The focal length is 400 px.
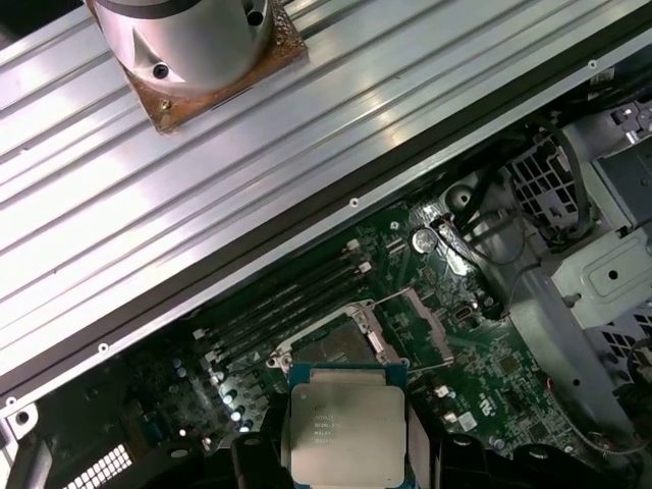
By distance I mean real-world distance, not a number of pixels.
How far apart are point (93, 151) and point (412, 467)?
375 millimetres

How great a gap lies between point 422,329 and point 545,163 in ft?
0.517

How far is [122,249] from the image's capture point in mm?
361

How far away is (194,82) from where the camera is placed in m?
0.342

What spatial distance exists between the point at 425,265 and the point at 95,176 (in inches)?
12.13

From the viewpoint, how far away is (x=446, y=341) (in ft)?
1.092

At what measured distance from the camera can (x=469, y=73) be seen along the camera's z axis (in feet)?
1.192

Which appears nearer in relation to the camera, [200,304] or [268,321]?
[200,304]

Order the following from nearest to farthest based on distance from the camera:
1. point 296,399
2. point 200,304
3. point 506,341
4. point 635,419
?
point 296,399, point 200,304, point 635,419, point 506,341

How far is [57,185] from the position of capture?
36.6 centimetres

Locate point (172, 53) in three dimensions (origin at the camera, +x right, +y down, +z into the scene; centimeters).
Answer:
(-12.1, -15.4, 31.4)

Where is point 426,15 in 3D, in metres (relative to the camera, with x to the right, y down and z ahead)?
(0.095, -0.221, 0.378)

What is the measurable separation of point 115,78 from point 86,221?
13.8 cm

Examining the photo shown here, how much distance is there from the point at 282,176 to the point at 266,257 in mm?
185

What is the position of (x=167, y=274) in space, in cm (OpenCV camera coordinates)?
(-14.0, 2.2, 35.3)

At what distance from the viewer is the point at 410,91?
14.45 inches

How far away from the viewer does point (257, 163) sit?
366mm

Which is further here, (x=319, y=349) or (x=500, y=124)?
(x=319, y=349)

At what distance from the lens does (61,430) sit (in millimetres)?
217

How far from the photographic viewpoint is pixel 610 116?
0.863 feet

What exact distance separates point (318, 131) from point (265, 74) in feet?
0.238

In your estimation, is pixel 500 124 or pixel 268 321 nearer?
pixel 500 124

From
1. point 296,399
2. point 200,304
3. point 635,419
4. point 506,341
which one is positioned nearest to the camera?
point 296,399
